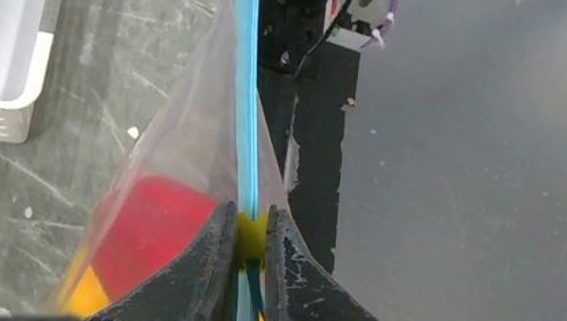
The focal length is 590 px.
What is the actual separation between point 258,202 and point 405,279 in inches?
16.38

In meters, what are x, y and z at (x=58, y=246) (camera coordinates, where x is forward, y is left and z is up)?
(0.451, 0.173, -0.066)

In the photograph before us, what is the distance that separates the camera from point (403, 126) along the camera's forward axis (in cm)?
59.3

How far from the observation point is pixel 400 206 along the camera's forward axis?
1.828 ft

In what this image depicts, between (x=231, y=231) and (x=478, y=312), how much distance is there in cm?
47.5

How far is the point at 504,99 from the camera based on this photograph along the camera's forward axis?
0.652 metres

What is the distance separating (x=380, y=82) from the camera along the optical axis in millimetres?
605

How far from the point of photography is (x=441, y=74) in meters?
0.636

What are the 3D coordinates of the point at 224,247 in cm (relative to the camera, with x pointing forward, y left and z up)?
(11.2, 1.1, -1.6)

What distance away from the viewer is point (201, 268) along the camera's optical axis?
10.0 cm

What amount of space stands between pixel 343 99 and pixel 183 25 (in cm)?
17.0

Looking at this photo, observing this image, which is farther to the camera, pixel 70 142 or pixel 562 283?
pixel 562 283

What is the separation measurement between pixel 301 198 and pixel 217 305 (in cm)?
44.0

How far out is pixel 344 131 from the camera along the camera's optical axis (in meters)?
0.568

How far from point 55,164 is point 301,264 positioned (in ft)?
1.363

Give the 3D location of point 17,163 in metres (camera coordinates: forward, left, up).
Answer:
(0.464, 0.210, -0.002)

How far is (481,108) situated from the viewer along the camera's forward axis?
636 mm

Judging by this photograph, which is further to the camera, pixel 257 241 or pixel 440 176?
pixel 440 176

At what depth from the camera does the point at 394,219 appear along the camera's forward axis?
549mm

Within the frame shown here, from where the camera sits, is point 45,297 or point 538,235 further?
point 538,235

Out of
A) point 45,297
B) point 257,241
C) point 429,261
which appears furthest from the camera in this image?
point 429,261

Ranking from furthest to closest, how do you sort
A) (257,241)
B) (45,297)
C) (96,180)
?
(96,180)
(45,297)
(257,241)

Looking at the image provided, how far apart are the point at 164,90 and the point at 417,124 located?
254mm
